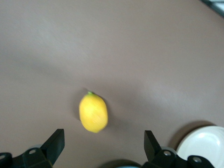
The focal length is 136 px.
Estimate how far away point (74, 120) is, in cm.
34.3
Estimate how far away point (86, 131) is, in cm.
35.0
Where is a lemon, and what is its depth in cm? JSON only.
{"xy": [93, 112], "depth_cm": 28.5}
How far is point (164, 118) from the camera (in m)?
0.371
